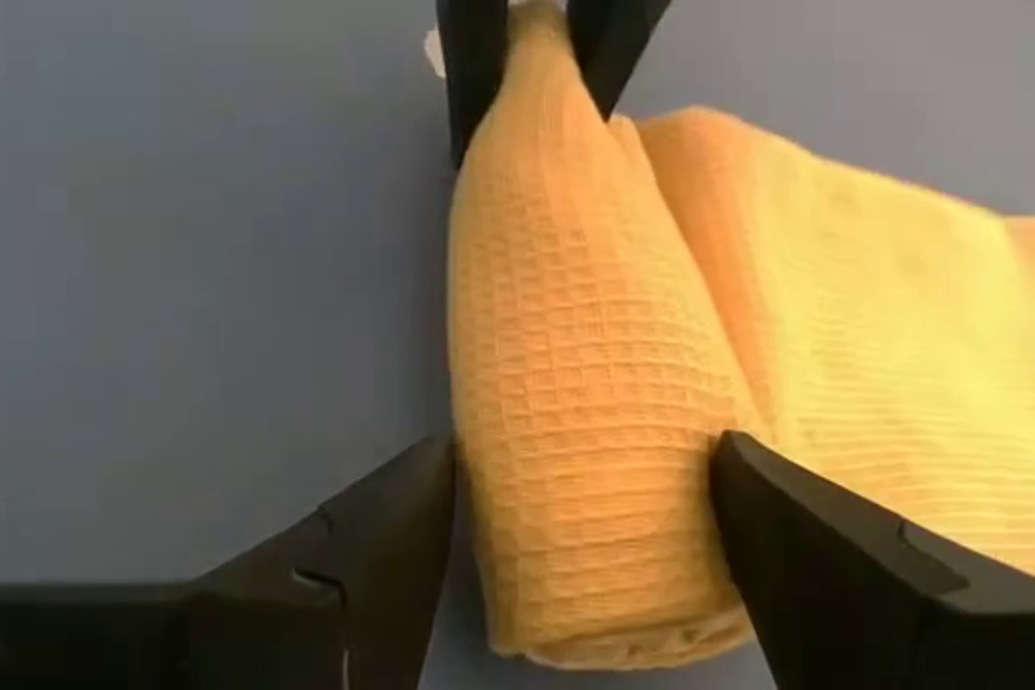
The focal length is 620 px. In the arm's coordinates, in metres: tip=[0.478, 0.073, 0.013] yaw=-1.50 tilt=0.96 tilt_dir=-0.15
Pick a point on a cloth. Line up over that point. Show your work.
Cloth: pixel (917, 307)
Going straight down, the gripper lands at: (588, 453)
Gap right in the image ≈ 0.123 m
Gap up in the image ≈ 0.072 m
Image right, in the arm's axes = (cos(yaw), sin(yaw)) = (cos(-1.50), sin(-1.50)) = (0.071, -0.997)
Image up, in the arm's axes = (-sin(yaw), cos(yaw)) = (0.997, 0.071)
Move = gap right × image right + gap up × image up = 0.123 × (0.071, -0.997) + 0.072 × (0.997, 0.071) = (0.081, -0.118) m
New position = tip + move = (0.478, 0.073) + (0.081, -0.118) = (0.559, -0.045) m
Length of the move = √(0.081² + (-0.118)²) = 0.143 m
Already lined up (within 0.02 m)? 0.143 ≥ 0.02, so no
